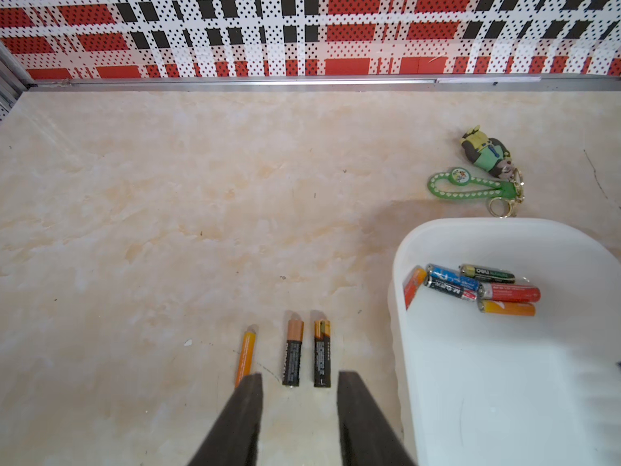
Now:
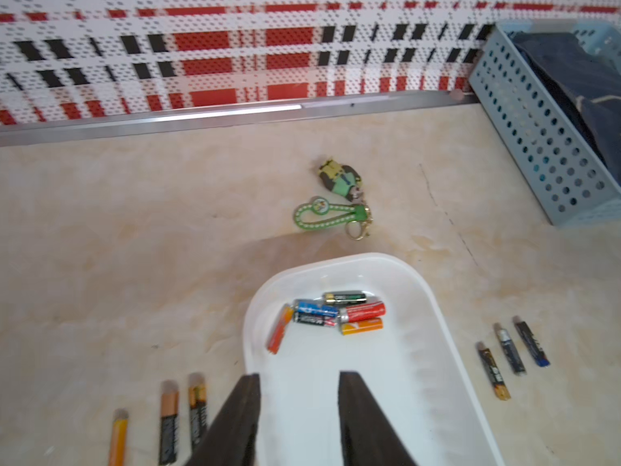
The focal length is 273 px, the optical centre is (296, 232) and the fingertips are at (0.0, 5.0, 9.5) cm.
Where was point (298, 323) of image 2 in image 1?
[431, 287]
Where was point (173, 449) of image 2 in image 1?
[298, 374]
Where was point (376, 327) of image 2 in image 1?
[525, 313]
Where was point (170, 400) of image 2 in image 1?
[297, 328]
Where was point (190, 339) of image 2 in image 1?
[315, 278]
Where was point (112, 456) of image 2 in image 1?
[241, 364]
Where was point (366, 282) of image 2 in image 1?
[520, 260]
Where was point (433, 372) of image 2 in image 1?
[604, 378]
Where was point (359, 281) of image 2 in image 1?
[511, 256]
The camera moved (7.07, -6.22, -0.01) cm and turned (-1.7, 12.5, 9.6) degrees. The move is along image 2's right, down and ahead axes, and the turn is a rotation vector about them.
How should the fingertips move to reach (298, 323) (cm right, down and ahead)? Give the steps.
Match in image 1: (431, 287)
Lens distortion: small
With the camera's turn undone = (431, 287) rotated by (1.7, -12.5, -9.6) degrees = (369, 258)
Disparity in x = 369 - 298 = 71 px
Pixels from centre = 369 - 296 = 73 px
Depth = (focal length * move right - pixels from centre * move ahead) / disparity = (273 * 7.07 - 73 * (-0.01)) / 71 = (1930.11 - (-0.73)) / 71 = 1930.84 / 71 = 27.2 cm
Right of the camera ~ 0.2 cm
Down from the camera ~ 8.4 cm
From the fingertips = (right, down, depth) - fingertips = (0.2, 8.4, 27.2) - (0.0, 5.0, 9.5) = (0.2, 3.4, 17.7) cm
Between the fingers? no
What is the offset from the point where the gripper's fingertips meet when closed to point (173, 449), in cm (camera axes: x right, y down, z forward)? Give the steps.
Match in image 1: (298, 374)
Lens distortion: small
With the camera's turn undone = (298, 374) rotated by (1.7, -12.5, -9.6) degrees = (262, 368)
Disparity in x = 262 - 173 = 89 px
Pixels from centre = 262 - 296 = -34 px
Depth = (focal length * move right - pixels from centre * move ahead) / disparity = (273 * 7.07 - (-34) * (-0.01)) / 89 = (1930.11 - 0.34) / 89 = 1929.77 / 89 = 21.7 cm
Right of the camera ~ -9.8 cm
Down from the camera ~ 16.2 cm
From the fingertips = (right, down, depth) - fingertips = (-9.8, 16.2, 21.7) - (0.0, 5.0, 9.5) = (-9.8, 11.2, 12.2) cm
Between the fingers? no
